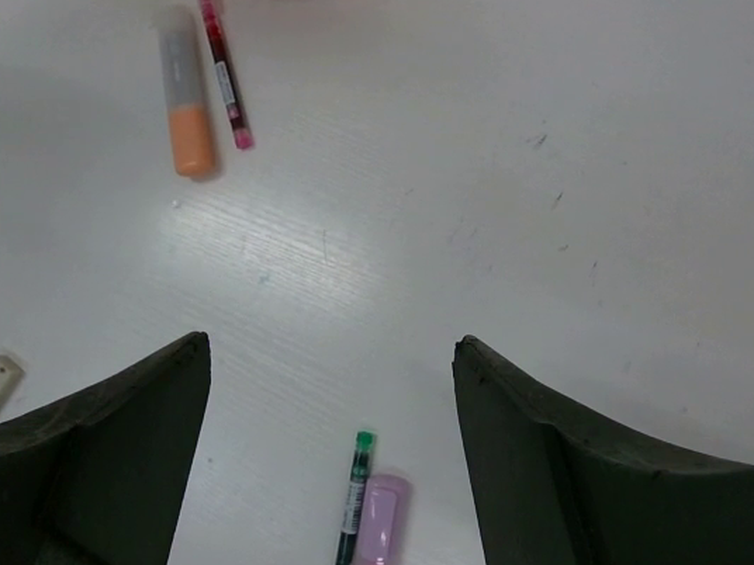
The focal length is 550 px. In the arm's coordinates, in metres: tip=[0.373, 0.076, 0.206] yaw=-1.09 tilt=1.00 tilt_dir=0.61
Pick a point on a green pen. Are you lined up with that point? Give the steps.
Green pen: at (365, 440)
Where the gripper would land if lowered straight down: (401, 343)
Gap right in the picture: about -0.022 m
Gap up in the picture: about -0.059 m
Picture right, in the arm's axes = (cos(yaw), sin(yaw)) = (cos(-1.09), sin(-1.09)) = (0.462, -0.887)
Picture up, in the arm's axes = (-sin(yaw), cos(yaw)) = (0.887, 0.462)
Move = gap right * picture right + gap up * picture up = -0.022 * (0.462, -0.887) + (-0.059) * (0.887, 0.462) = (-0.062, -0.008) m
Target = tip + move = (0.373, 0.076) + (-0.062, -0.008) = (0.311, 0.068) m
Length of the move = sqrt((-0.062)^2 + (-0.008)^2) = 0.063 m
Lined up (within 0.02 m)? 0.063 >= 0.02, so no
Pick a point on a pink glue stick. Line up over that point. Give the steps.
Pink glue stick: at (387, 496)
Where the gripper would land if lowered straight down: (401, 343)
Gap right in the picture: about -0.007 m
Gap up in the picture: about -0.088 m
Picture right, in the arm's axes = (cos(yaw), sin(yaw)) = (cos(-1.09), sin(-1.09)) = (0.462, -0.887)
Picture up, in the arm's axes = (-sin(yaw), cos(yaw)) = (0.887, 0.462)
Move = gap right * picture right + gap up * picture up = -0.007 * (0.462, -0.887) + (-0.088) * (0.887, 0.462) = (-0.081, -0.034) m
Target = tip + move = (0.373, 0.076) + (-0.081, -0.034) = (0.292, 0.042) m
Length of the move = sqrt((-0.081)^2 + (-0.034)^2) = 0.088 m
Lined up already (within 0.02 m)? 0.088 >= 0.02, so no
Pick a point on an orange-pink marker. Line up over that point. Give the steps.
Orange-pink marker: at (184, 89)
Where the gripper would land if lowered straight down: (401, 343)
Gap right in the picture: about -0.139 m
Gap up in the picture: about 0.163 m
Picture right, in the arm's axes = (cos(yaw), sin(yaw)) = (cos(-1.09), sin(-1.09)) = (0.462, -0.887)
Picture up, in the arm's axes = (-sin(yaw), cos(yaw)) = (0.887, 0.462)
Move = gap right * picture right + gap up * picture up = -0.139 * (0.462, -0.887) + 0.163 * (0.887, 0.462) = (0.080, 0.199) m
Target = tip + move = (0.373, 0.076) + (0.080, 0.199) = (0.453, 0.275) m
Length of the move = sqrt(0.080^2 + 0.199^2) = 0.214 m
Lined up already (within 0.02 m)? 0.214 >= 0.02, so no
